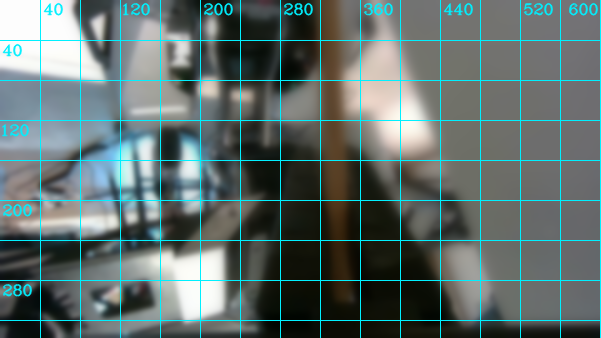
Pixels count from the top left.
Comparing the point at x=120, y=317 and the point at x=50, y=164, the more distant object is the point at x=50, y=164.
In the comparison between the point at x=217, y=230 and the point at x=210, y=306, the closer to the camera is the point at x=217, y=230.
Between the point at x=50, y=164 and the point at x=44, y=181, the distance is 20.6 centimeters.
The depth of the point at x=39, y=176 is 143.4 centimeters.
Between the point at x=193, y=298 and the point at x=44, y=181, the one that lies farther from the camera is the point at x=44, y=181.
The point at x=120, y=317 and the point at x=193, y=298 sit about 7.9 centimeters from each other.
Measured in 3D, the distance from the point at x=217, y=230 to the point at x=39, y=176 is 159.2 centimeters.
